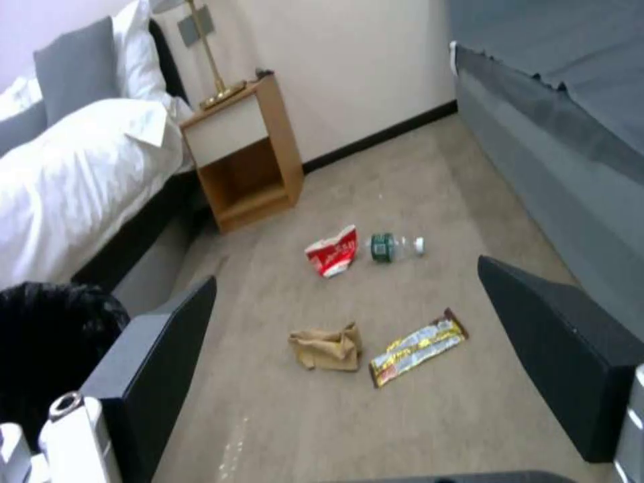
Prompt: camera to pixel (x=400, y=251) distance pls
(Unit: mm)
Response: 966 mm.

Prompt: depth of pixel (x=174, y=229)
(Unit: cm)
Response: 154.6 cm.

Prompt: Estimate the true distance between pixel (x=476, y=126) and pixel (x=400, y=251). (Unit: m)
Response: 0.474 m.

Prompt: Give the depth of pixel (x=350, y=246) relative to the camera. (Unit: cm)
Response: 102.7 cm.

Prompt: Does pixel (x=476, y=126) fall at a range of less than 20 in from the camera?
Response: No.

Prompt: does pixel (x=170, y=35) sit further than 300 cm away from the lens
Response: No.

